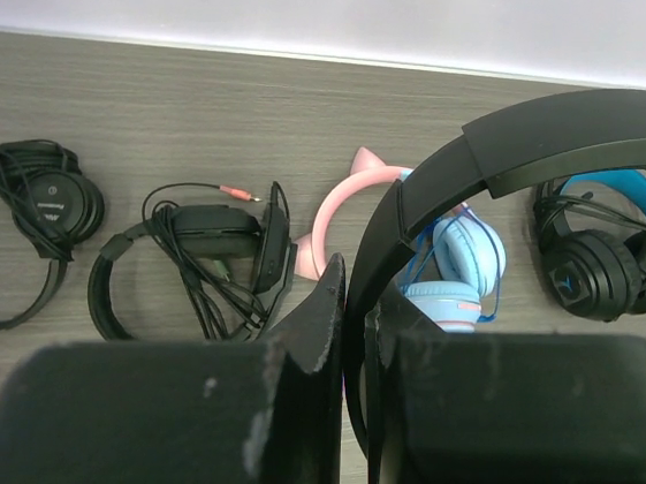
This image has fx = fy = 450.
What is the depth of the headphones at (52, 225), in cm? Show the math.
True span ≈ 14.3 cm
Endpoints: (52, 142), (52, 297)
Span in pixels = 297 - 142 = 155 px
Distance = focal length · true span / span in pixels = 450 · 14.3 / 155 = 41.5 cm
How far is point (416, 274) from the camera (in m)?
0.500
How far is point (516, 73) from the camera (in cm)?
63.5
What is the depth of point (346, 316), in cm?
10.4
